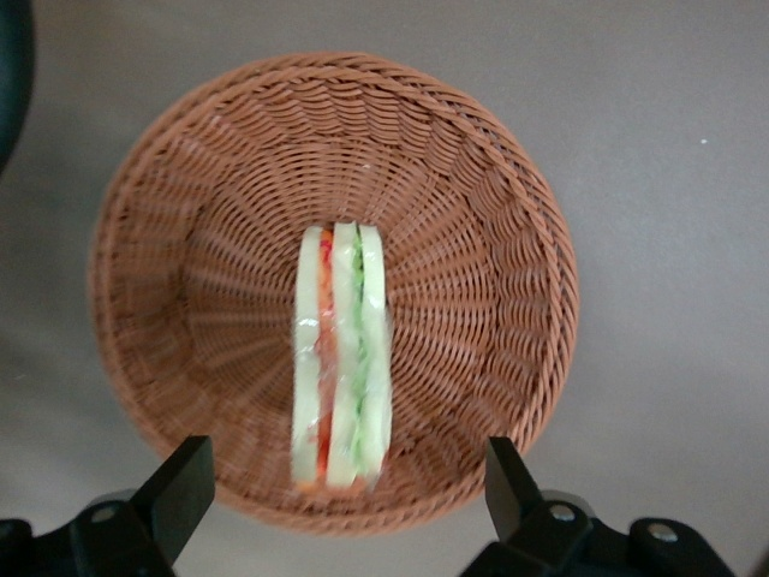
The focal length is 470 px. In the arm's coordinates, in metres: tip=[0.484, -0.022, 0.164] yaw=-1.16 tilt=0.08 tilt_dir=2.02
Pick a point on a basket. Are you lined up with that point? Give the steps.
Basket: pixel (505, 241)
Going straight down, the gripper lands at: (376, 368)
Offset right in the image ≈ 0.074 m
Offset up in the image ≈ 0.063 m
Image right, in the arm's axes = (cos(yaw), sin(yaw)) = (cos(-1.16), sin(-1.16)) = (0.399, -0.917)
Image up, in the arm's axes = (-sin(yaw), cos(yaw)) = (0.917, 0.399)
Move = offset right * image right + offset up * image up = 0.074 * (0.399, -0.917) + 0.063 * (0.917, 0.399) = (0.087, -0.043) m
New position = tip + move = (0.484, -0.022) + (0.087, -0.043) = (0.571, -0.065) m
Distance to move = sqrt(0.087^2 + (-0.043)^2) = 0.097 m
Lined up (within 0.02 m)? 0.097 >= 0.02, so no
